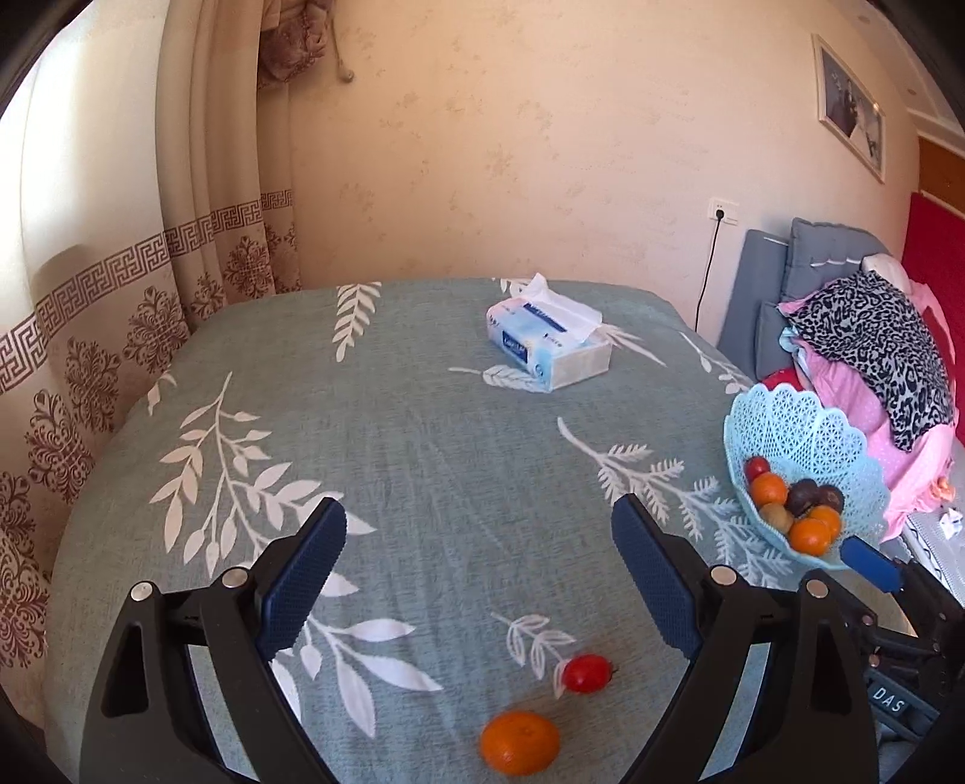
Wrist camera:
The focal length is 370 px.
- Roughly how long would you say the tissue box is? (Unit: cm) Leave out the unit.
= 14.1
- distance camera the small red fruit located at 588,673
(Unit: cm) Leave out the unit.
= 15.4
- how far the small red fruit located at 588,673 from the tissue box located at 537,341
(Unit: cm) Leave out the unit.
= 30.4
